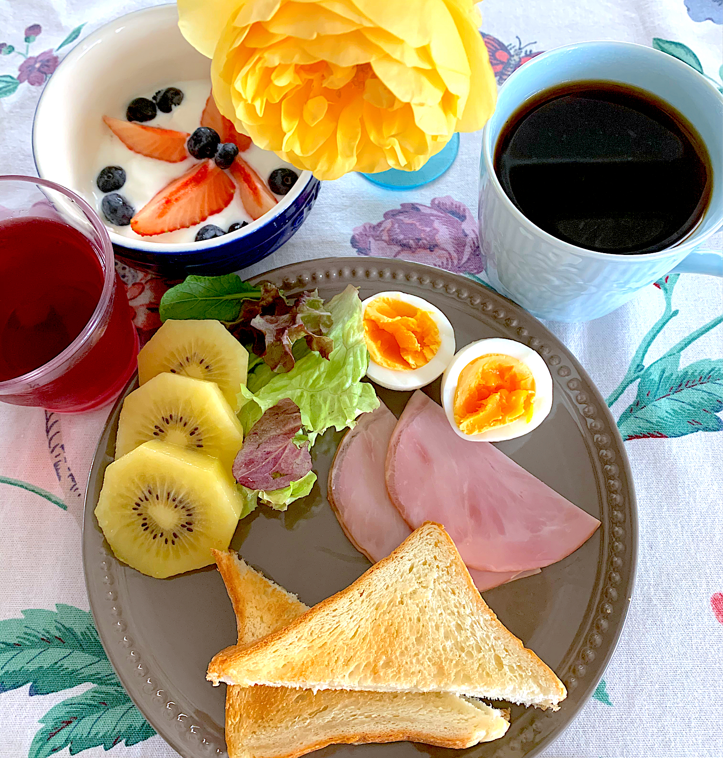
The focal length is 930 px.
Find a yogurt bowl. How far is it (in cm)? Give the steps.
Position in the image: (94, 145)
Edges: (73, 49), (251, 263)
Size in pixels = √((251 - 73)² + (263 - 49)²) = 278 px
Real size ≈ 11.0 cm
Distance from the camera = focal length · real size / size in pixels = 930 · 11.0 / 278 = 36.8 cm
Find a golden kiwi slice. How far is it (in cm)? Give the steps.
Position in the image: (167, 509)
Edges: (96, 508), (240, 511)
Size in pixels = √((240 - 96)² + (511 - 508)²) = 144 px
Real size ≈ 5.6 cm
Distance from the camera = focal length · real size / size in pixels = 930 · 5.6 / 144 = 36.2 cm
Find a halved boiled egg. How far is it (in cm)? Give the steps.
Position in the image: (496, 390)
Edges: (441, 403), (551, 377)
Size in pixels = √((551 - 441)² + (403 - 377)²) = 113 px
Real size ≈ 4.6 cm
Distance from the camera = focal length · real size / size in pixels = 930 · 4.6 / 113 = 37.9 cm
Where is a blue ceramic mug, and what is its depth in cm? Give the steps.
Position in the image: (565, 262)
Edges: (540, 317), (652, 48)
Size in pixels = √((652 - 540)² + (317 - 48)²) = 291 px
Real size ≈ 10.6 cm
Distance from the camera = focal length · real size / size in pixels = 930 · 10.6 / 291 = 33.9 cm
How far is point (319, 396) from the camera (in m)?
0.374
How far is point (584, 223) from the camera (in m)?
0.340
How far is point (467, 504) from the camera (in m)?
0.380
